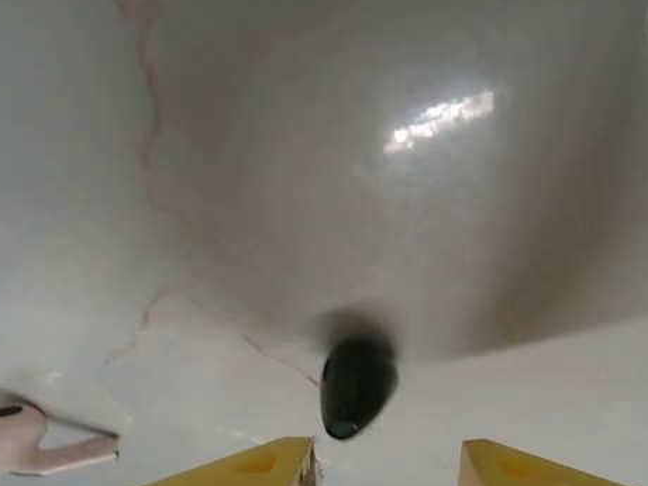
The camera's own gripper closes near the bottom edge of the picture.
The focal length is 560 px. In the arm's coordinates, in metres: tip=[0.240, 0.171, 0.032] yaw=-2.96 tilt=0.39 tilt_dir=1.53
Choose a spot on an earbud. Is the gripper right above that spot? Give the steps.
Earbud: pixel (6, 438)
Going straight down, the gripper lands at: (396, 380)
Error right in the image ≈ -0.091 m
Error up in the image ≈ -0.032 m
Image right, in the arm's axes = (cos(yaw), sin(yaw)) = (cos(-2.96), sin(-2.96)) = (-0.984, -0.181)
Image up, in the arm's axes = (-sin(yaw), cos(yaw)) = (0.181, -0.984)
Move = error right × image right + error up × image up = -0.091 × (-0.984, -0.181) + (-0.032) × (0.181, -0.984) = (0.084, 0.048) m
New position = tip + move = (0.240, 0.171) + (0.084, 0.048) = (0.324, 0.219) m
Distance to move = √(0.084² + 0.048²) = 0.097 m
Lined up (within 0.02 m)? 0.097 ≥ 0.02, so no
